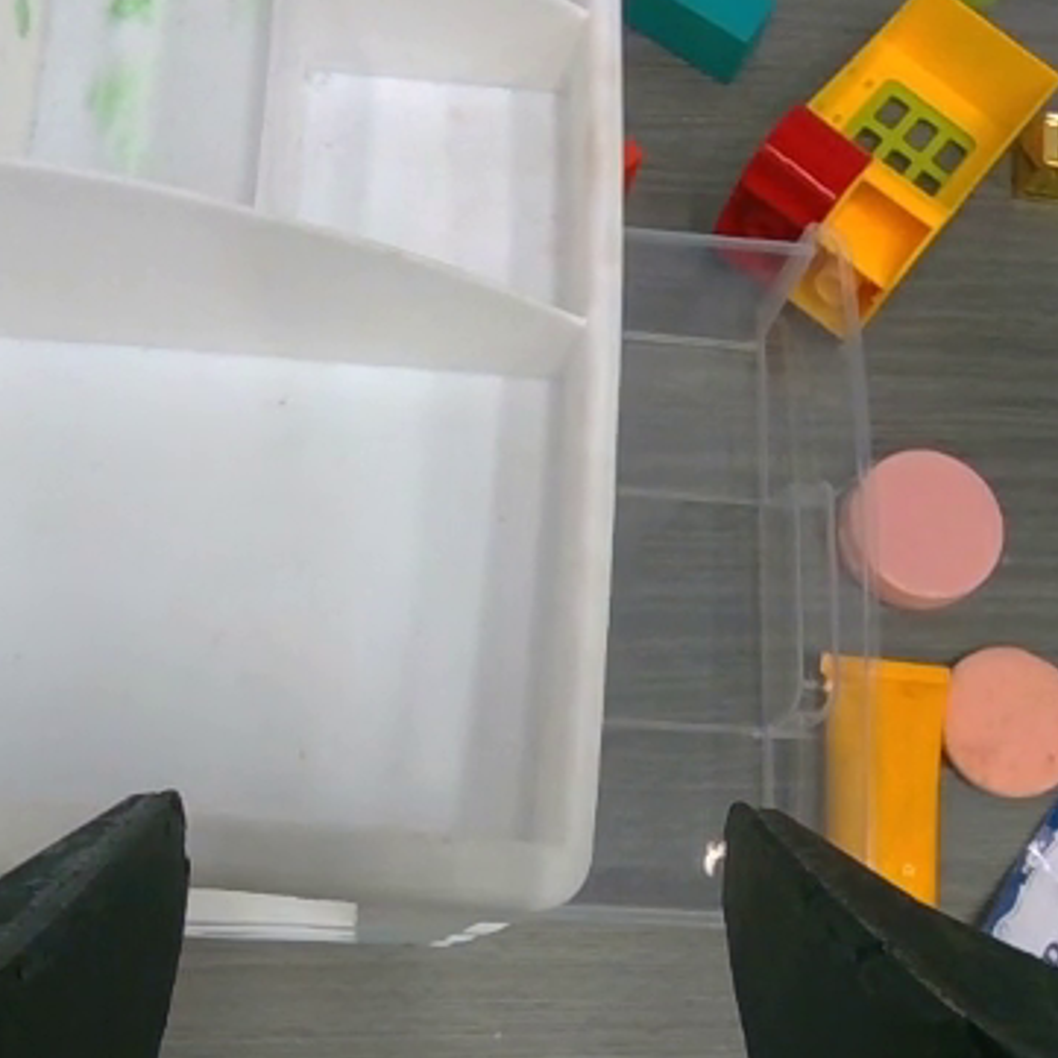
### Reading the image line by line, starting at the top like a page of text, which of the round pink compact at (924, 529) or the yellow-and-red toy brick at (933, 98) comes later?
the round pink compact

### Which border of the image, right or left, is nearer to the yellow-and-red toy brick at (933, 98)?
right

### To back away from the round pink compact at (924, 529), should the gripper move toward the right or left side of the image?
left

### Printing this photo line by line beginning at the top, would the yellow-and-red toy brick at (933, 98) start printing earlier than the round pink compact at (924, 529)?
yes

